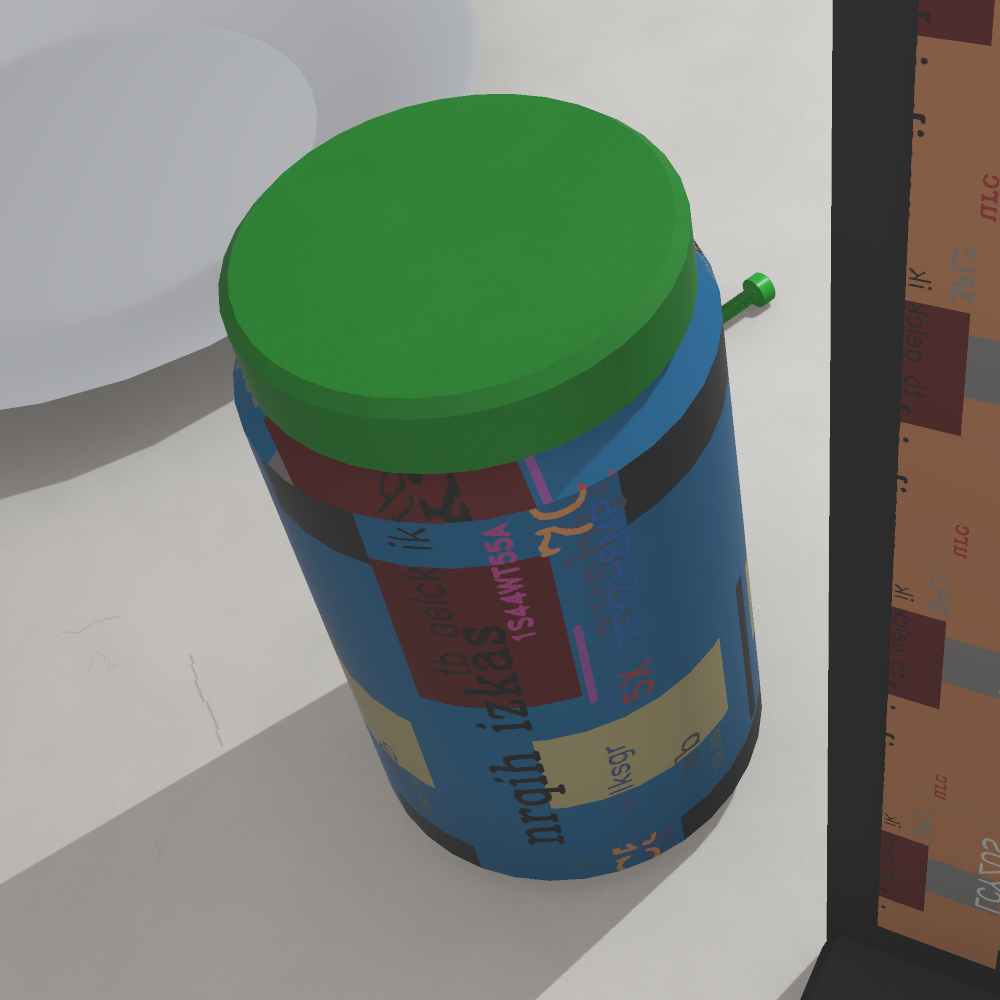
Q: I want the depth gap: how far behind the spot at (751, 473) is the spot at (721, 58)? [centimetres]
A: Approx. 10.1 cm.
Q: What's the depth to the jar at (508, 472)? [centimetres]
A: Approx. 23.8 cm.
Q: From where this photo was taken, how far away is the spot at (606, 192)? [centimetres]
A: Approx. 24.9 cm.
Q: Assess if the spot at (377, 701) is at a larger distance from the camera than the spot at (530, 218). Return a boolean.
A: True
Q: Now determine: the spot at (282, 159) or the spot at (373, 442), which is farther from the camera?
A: The spot at (282, 159).
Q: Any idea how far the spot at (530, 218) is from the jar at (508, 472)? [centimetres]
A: Approx. 3.8 cm.
